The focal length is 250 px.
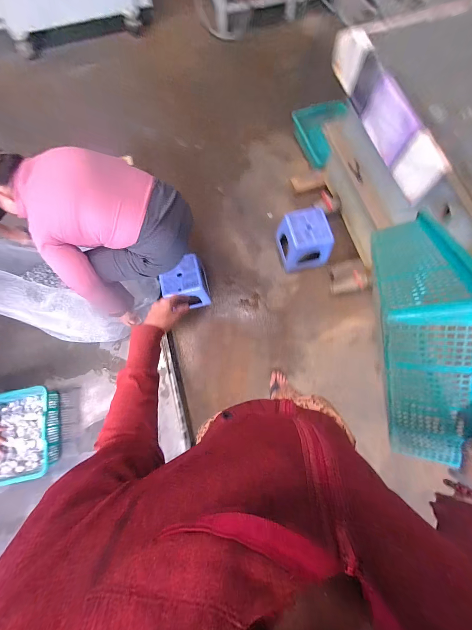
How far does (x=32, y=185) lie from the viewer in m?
0.80

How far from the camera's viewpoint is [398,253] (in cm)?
49.3

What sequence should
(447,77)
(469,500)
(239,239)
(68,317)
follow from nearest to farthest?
(469,500) < (447,77) < (68,317) < (239,239)

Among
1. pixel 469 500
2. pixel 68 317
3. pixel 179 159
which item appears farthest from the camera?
pixel 179 159

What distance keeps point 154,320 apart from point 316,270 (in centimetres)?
125.8

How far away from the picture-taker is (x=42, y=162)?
2.564ft

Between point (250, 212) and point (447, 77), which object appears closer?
point (447, 77)

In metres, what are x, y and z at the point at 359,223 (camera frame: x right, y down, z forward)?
(0.685, -0.511, 1.413)

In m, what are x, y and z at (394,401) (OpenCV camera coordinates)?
(0.267, 0.146, 0.427)

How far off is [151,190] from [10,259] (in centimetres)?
89.2

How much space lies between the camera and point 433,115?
0.91 m

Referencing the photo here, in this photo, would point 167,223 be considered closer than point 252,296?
Yes

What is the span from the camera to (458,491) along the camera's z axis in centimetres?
34.5

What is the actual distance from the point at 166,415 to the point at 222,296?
717 mm

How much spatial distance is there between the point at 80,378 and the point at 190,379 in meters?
0.56

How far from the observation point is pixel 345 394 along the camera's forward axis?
133.3 centimetres

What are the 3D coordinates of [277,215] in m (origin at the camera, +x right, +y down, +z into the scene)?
(0.279, -0.666, 1.692)

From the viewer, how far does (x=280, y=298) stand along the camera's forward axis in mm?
1494

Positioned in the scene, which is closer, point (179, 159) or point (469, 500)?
point (469, 500)

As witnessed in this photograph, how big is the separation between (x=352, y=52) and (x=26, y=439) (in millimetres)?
2192

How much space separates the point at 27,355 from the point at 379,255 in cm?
174.1

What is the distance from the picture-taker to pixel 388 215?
1.10 m

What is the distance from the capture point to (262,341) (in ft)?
4.72
